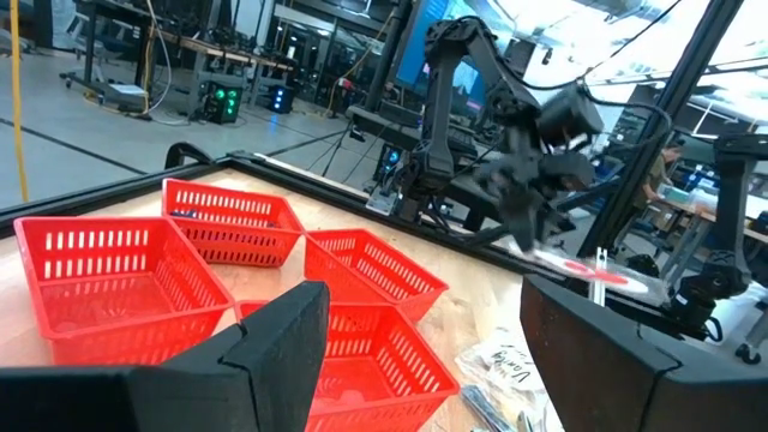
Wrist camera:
Q1. I'm aiming for the baskets @ <243, 247>: left or right from here?
[A] left [B] right
A1. [A]

Q2. Still short of the baskets @ <243, 247> after the jaws advance 0.5m straight ahead?
[A] No [B] Yes
A2. [A]

